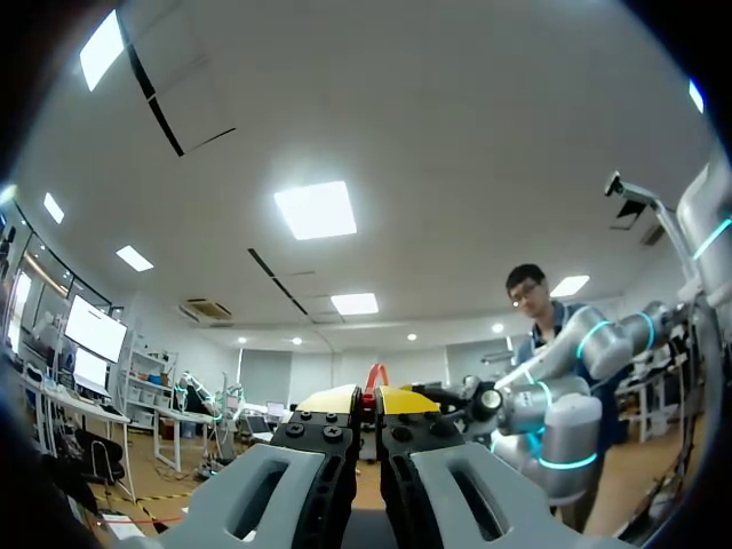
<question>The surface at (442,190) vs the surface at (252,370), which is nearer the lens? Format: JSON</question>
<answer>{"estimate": "surface at (442,190)"}</answer>
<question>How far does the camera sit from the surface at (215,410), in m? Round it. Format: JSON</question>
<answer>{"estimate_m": 2.1}</answer>
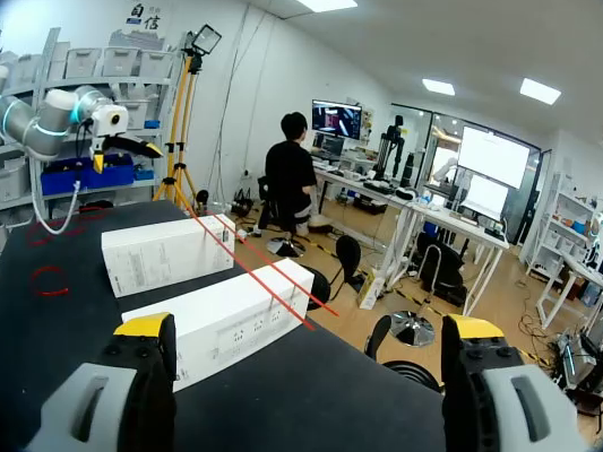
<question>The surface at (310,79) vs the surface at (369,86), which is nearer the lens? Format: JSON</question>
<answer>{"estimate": "surface at (310,79)"}</answer>
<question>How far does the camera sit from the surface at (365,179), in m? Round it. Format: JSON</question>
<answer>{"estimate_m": 2.0}</answer>
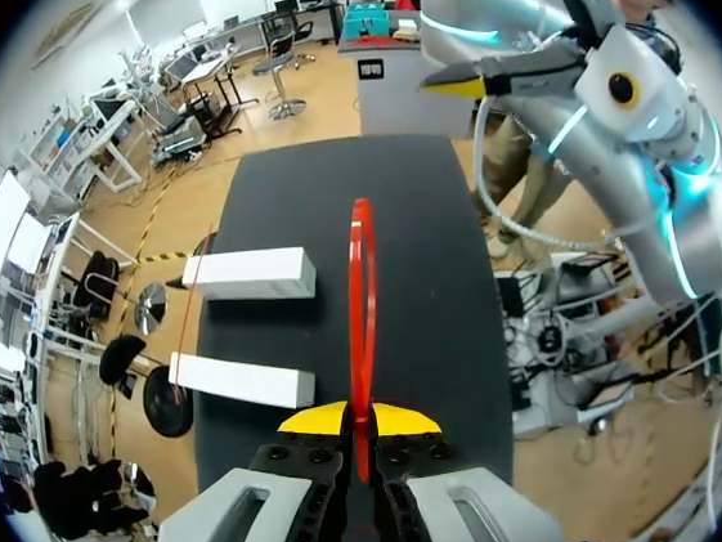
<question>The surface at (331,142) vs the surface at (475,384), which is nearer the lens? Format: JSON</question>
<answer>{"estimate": "surface at (475,384)"}</answer>
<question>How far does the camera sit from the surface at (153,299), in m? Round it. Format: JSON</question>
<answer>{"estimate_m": 1.5}</answer>
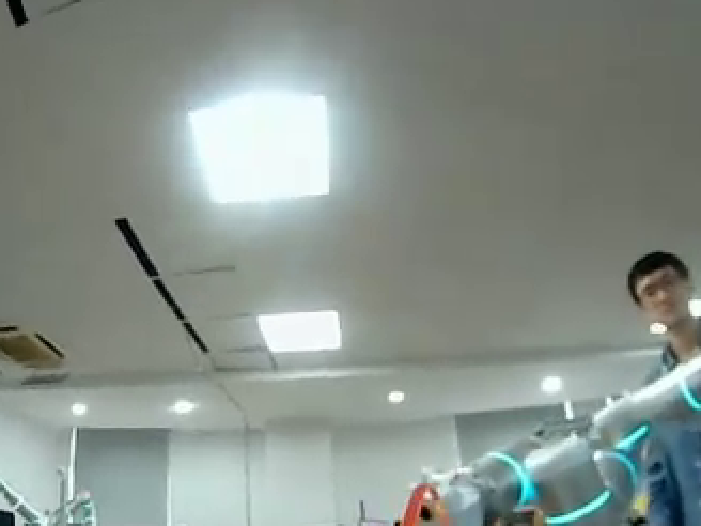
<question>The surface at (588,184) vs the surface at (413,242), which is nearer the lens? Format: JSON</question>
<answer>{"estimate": "surface at (588,184)"}</answer>
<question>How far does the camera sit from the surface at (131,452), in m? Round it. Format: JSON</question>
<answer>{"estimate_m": 5.2}</answer>
